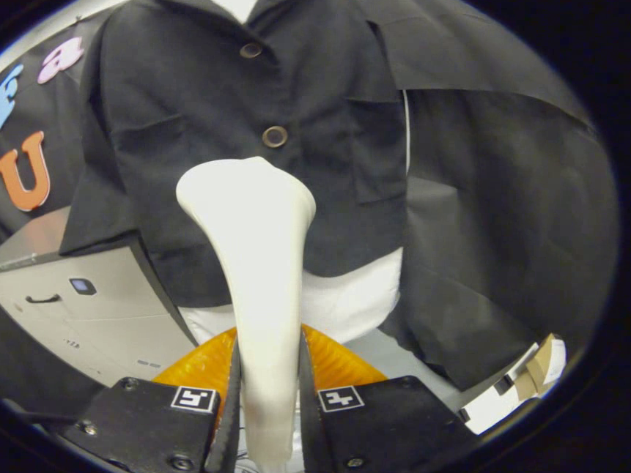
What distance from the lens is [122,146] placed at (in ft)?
0.511

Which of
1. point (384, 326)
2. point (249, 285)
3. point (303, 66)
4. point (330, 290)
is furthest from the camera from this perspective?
point (384, 326)

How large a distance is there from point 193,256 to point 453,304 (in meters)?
1.003

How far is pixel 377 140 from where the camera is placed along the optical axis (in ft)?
0.881

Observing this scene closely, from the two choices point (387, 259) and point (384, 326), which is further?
point (384, 326)

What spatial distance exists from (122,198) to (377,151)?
0.328 m

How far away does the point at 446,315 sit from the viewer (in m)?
0.874

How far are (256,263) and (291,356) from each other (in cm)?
6.1

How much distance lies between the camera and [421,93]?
61.2cm

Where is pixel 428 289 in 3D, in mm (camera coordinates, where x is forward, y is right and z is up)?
(942, 514, -266)

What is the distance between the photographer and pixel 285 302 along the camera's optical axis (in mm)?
119

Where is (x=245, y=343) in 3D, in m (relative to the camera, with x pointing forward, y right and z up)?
(0.108, -0.034, -0.065)

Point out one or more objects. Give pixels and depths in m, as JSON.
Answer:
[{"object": "dark jacket", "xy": [237, 113], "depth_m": 0.193}]

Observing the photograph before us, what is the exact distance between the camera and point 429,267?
2.982 ft

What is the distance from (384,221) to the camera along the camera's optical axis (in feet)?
0.991

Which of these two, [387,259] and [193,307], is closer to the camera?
[193,307]

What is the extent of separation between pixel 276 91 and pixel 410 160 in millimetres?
756

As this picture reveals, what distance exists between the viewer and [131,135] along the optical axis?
154 mm
